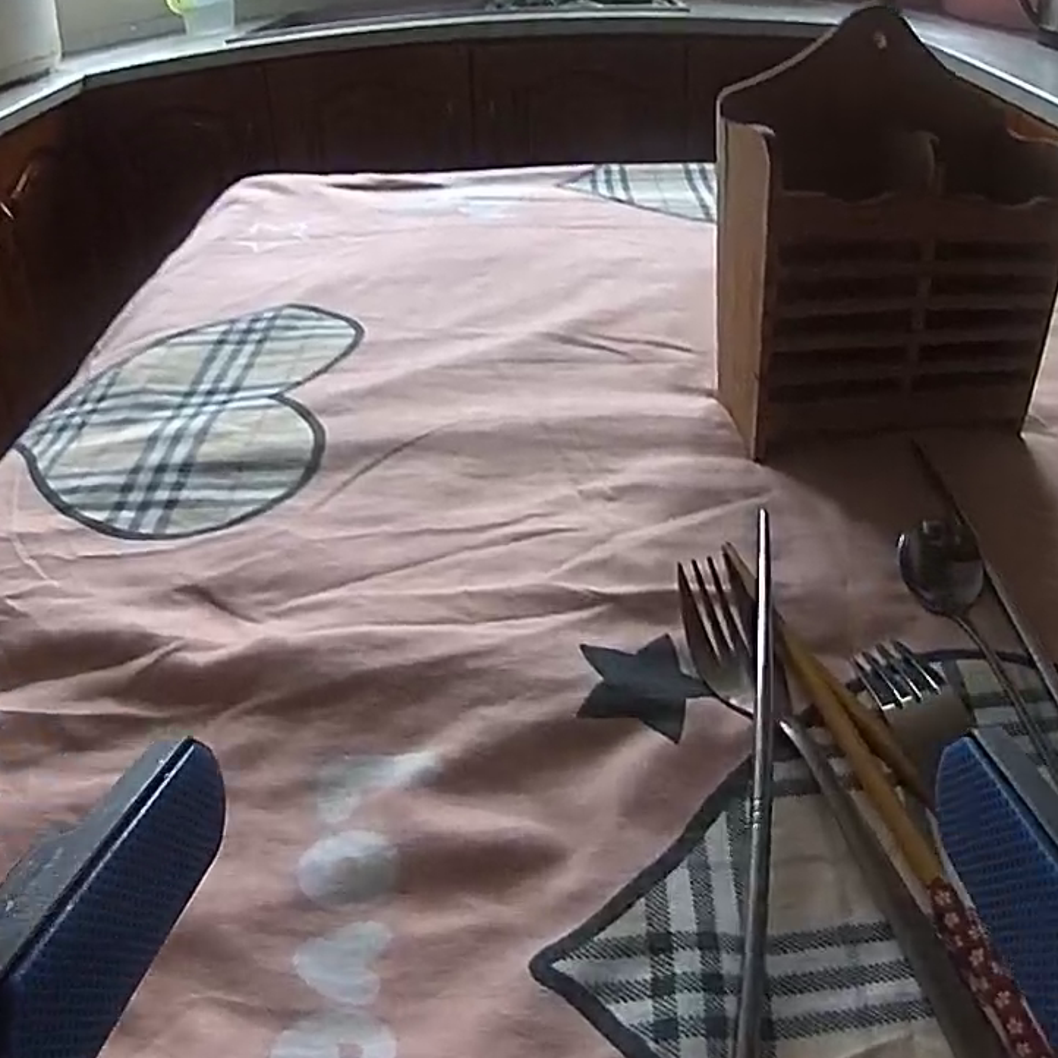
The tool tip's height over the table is 4.3in.
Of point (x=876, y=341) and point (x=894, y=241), point (x=876, y=341) is lower.
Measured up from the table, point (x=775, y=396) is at 1.0in.
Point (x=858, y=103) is 5.4in above the table.
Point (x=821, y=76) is 5.8in above the table.
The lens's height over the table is 8.5in.
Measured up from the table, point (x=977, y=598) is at 0.0in.
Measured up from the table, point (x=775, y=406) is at 0.8in.
